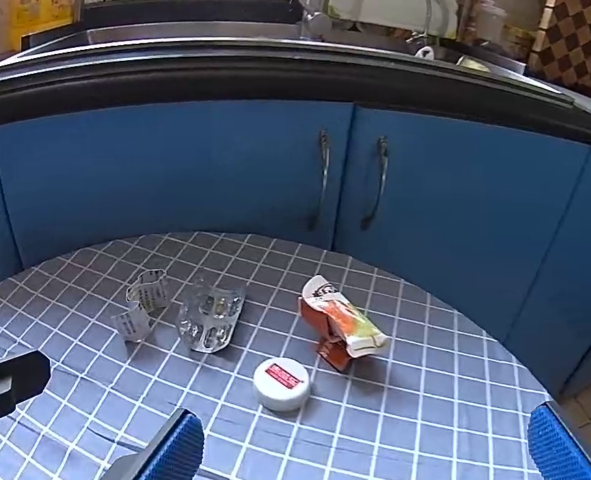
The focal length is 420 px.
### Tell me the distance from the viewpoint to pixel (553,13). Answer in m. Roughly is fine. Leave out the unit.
0.74

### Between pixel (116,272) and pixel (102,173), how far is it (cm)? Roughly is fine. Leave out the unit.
10

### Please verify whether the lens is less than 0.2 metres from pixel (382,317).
no

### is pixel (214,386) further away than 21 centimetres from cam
yes

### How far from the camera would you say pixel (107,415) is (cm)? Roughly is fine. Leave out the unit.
25

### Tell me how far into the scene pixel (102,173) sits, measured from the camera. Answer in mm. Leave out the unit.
386

